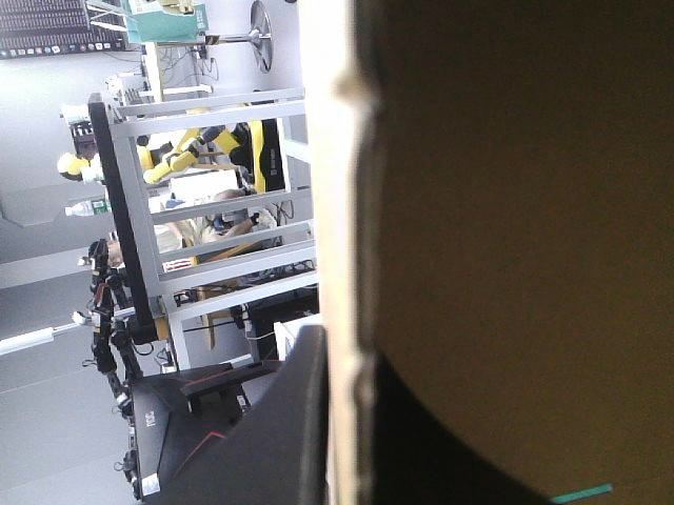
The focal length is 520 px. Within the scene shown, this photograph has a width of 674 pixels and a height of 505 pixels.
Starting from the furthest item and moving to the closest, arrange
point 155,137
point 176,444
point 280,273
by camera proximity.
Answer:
point 155,137
point 280,273
point 176,444

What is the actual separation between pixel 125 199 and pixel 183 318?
490 mm

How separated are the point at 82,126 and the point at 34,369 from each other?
215.6cm

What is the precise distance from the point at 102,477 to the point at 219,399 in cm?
196.9

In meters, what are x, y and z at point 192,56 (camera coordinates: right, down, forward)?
(-1.370, -1.661, 5.099)

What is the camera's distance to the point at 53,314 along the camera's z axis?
13.936 ft

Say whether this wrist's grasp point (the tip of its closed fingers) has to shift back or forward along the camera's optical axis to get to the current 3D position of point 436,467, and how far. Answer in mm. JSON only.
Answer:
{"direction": "back", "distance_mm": 55}

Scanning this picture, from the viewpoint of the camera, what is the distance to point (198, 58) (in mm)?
4939

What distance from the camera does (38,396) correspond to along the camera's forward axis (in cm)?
352.6

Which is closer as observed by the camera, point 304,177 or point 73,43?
point 304,177

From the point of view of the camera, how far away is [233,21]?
369.7 cm

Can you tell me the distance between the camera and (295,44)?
2705 millimetres

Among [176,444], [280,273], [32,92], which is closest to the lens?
[176,444]

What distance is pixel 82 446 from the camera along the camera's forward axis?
3.249 meters

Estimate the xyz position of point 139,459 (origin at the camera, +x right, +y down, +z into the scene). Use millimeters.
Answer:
(-536, 647, 1457)

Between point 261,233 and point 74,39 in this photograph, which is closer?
point 261,233

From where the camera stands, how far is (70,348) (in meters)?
3.843

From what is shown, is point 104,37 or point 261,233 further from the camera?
point 104,37

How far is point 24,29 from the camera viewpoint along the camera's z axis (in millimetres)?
4468

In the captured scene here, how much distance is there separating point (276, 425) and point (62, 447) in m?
3.809

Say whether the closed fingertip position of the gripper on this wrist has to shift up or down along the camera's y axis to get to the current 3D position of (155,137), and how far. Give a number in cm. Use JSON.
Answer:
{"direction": "up", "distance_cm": 56.7}

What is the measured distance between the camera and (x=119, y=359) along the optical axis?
1856 mm

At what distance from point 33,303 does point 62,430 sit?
1.513 m

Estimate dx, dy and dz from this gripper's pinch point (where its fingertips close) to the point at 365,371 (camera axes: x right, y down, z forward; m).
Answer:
(0.004, -0.006, -0.027)

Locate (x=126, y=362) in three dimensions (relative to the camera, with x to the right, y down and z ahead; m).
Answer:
(-0.711, 0.471, 1.811)

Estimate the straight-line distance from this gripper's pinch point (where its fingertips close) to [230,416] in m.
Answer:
1.631

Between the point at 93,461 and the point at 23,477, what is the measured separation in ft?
1.257
